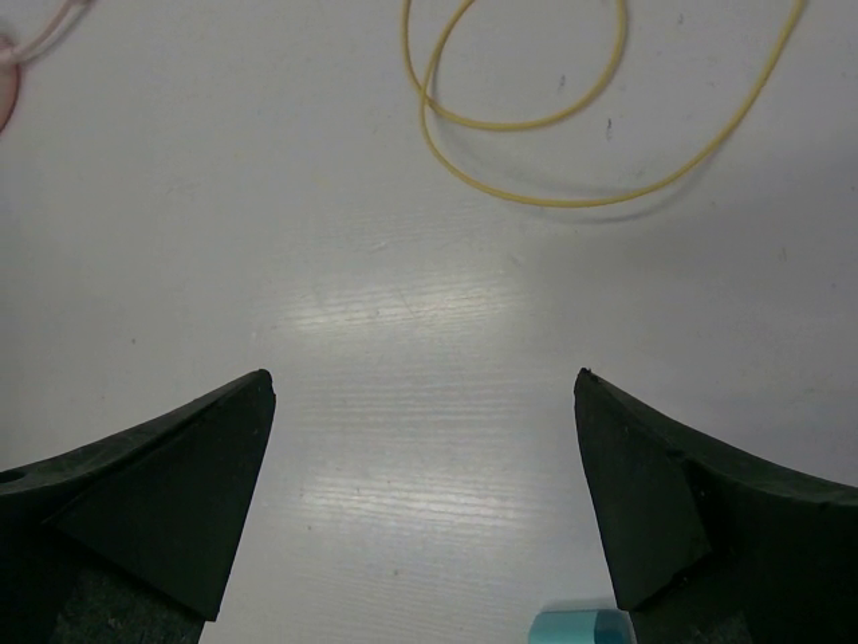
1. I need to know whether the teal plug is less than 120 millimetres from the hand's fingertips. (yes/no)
No.
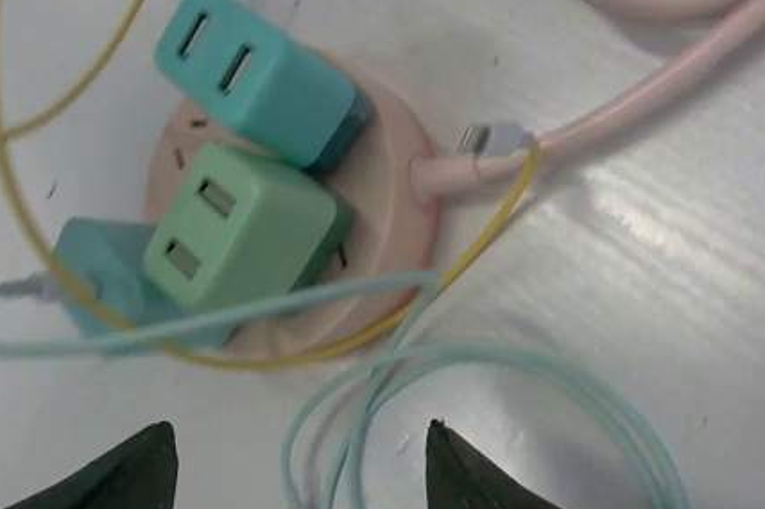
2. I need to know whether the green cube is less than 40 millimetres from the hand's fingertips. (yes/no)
No.
